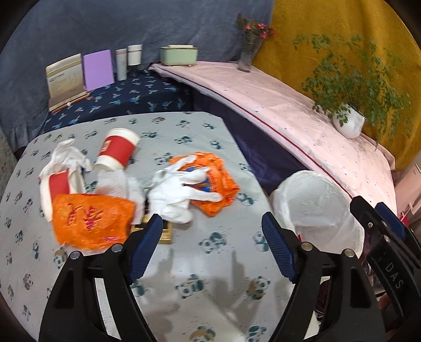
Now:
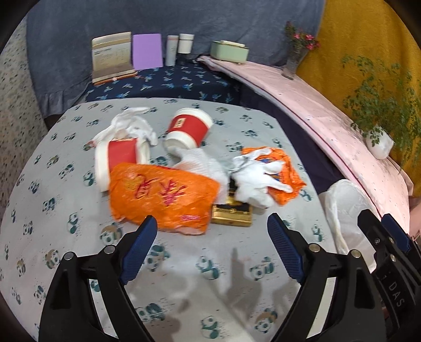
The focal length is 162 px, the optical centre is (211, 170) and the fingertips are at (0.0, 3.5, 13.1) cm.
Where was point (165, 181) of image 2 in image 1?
[86, 207]
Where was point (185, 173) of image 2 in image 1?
[103, 197]
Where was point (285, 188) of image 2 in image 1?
[211, 197]
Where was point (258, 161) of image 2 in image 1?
[181, 171]
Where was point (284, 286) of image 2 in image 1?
[218, 304]
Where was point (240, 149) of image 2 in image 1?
[169, 160]
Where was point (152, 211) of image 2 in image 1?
[79, 235]
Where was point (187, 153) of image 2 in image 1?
[104, 178]
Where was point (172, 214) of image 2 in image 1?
[95, 237]
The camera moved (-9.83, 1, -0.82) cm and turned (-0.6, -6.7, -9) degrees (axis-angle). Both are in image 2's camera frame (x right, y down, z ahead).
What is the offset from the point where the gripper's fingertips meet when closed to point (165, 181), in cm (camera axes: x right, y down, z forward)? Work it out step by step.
In image 1: (86, 207)
Lens distortion: too large to triangulate
Depth by eye ~ 19.9 cm
Right of the camera = (x - centre x) * depth / focal length = (165 - 211) * 19.9 / 162 = -5.7 cm
Down from the camera = (y - centre y) * depth / focal length = (181 - 170) * 19.9 / 162 = 1.4 cm
From the fingertips = (right, down, depth) - fingertips = (-5.7, 1.4, 19.9) - (0.0, 3.5, 13.1) = (-5.7, -2.1, 6.8) cm
Would the fingertips close on that exact spot? no
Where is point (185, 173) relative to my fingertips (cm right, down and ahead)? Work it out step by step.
In image 1: (103, 197)
Lens distortion: too large to triangulate
Depth by eye ~ 21.1 cm
Right of the camera = (x - centre x) * depth / focal length = (185 - 211) * 21.1 / 162 = -3.4 cm
Down from the camera = (y - centre y) * depth / focal length = (173 - 170) * 21.1 / 162 = 0.4 cm
From the fingertips = (right, down, depth) - fingertips = (-3.4, 0.4, 21.1) - (0.0, 3.5, 13.1) = (-3.4, -3.1, 8.0) cm
Would the fingertips close on that exact spot? no
